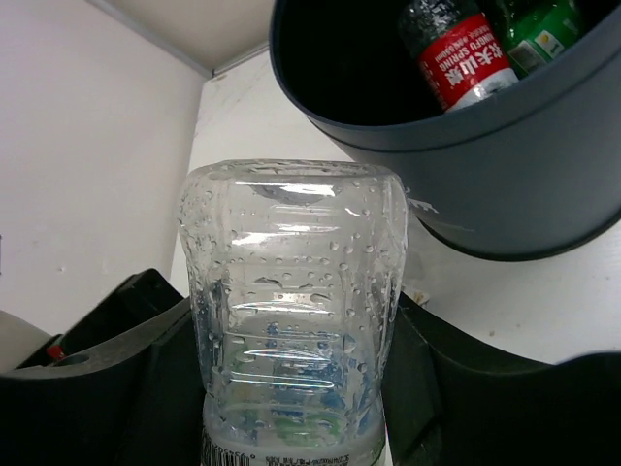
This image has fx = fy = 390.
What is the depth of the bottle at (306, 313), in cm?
10.7
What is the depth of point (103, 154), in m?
0.641
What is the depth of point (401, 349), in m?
0.095
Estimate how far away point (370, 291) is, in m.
0.105
